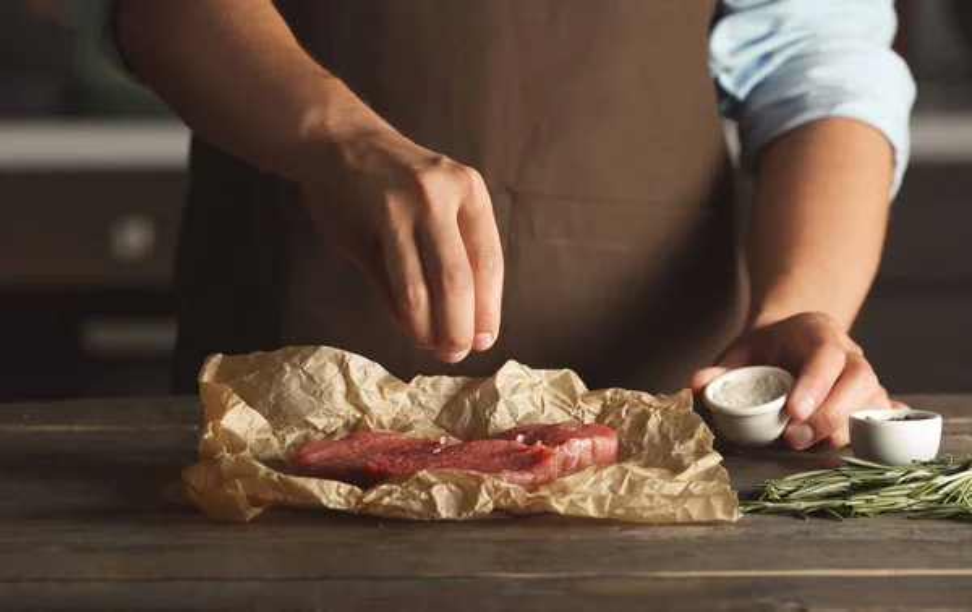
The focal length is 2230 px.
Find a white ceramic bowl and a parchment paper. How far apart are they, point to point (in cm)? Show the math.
White ceramic bowl: at (749, 415), depth ≈ 147.6 cm
Parchment paper: at (436, 410), depth ≈ 151.1 cm
Offset in the image plane ≈ 20.7 cm
Depth offset = 151.1 - 147.6 = 3.5 cm
Distance = √(offset in the image plane² + depth offset²) = √(20.7² + 3.5²) = 21.0 cm
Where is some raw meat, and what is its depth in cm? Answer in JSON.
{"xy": [481, 457], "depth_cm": 137.3}
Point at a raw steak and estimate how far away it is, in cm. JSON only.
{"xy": [473, 460], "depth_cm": 136.8}
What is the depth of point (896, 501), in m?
1.328
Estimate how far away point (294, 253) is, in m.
1.879
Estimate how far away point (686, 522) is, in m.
1.299
